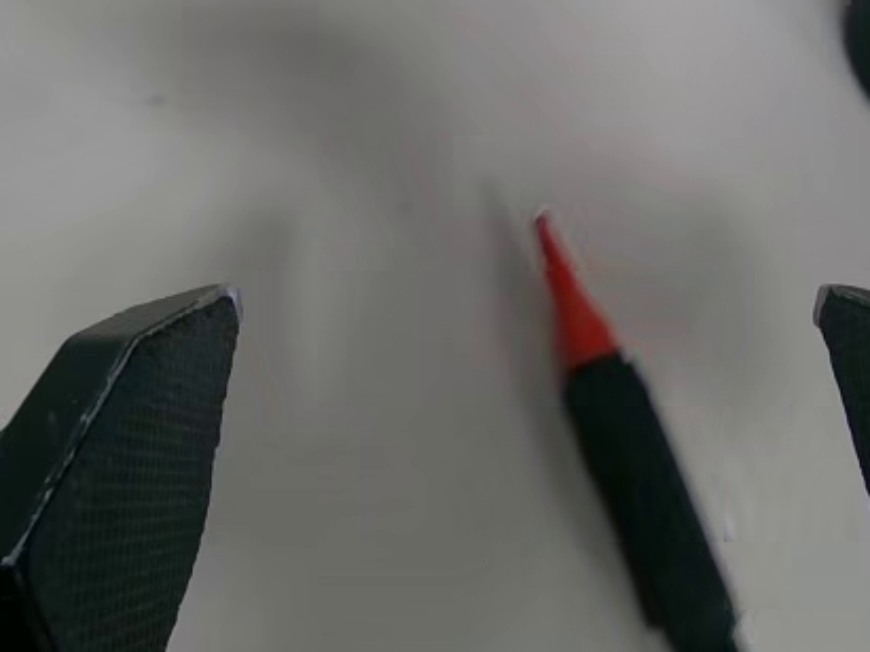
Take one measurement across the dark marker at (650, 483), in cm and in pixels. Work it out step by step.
True size ≈ 1.4 cm
Endpoints: (601, 502), (680, 472)
Size in pixels = √((680 − 601)² + (502 − 472)²) = 85 px
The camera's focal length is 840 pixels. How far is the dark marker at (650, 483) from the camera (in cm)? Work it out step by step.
Depth = focal length × true size ÷ size in pixels = 840 × 1.4 ÷ 85 = 13.8 cm
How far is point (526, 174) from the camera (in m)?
0.16
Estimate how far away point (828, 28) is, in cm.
18.5
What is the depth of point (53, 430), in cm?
6.5
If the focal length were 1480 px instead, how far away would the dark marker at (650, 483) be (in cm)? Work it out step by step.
Depth = focal length × true size ÷ size in pixels = 1480 × 1.4 ÷ 85 = 24.4 cm
